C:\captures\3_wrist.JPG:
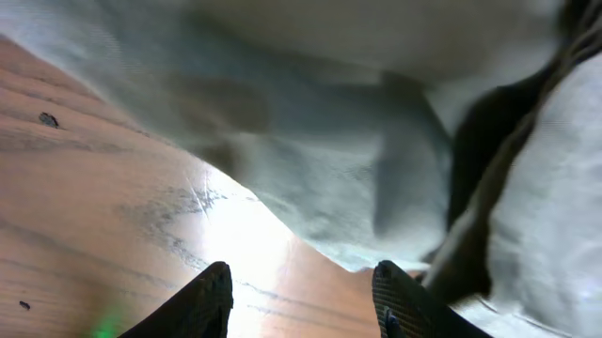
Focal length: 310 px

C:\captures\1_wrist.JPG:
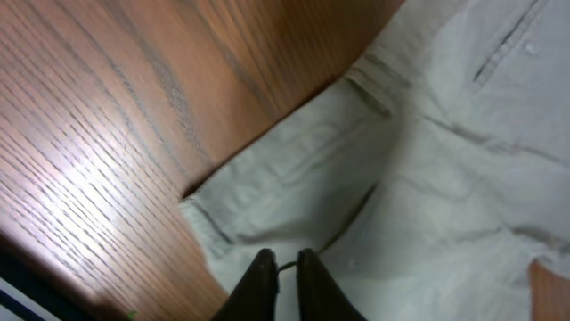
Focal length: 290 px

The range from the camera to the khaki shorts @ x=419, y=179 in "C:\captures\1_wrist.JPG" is 293 millimetres.
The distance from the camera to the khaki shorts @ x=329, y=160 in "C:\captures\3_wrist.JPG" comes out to 128 millimetres.
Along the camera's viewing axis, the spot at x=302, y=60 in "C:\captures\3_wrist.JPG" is 109 millimetres out.
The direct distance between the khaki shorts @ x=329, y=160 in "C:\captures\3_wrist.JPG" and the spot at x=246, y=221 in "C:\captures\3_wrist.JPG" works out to 49 millimetres.
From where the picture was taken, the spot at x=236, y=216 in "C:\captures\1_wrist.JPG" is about 240 millimetres away.
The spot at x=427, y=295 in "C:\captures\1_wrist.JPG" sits 340 millimetres from the camera.
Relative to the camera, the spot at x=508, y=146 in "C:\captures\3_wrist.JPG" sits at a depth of 127 millimetres.
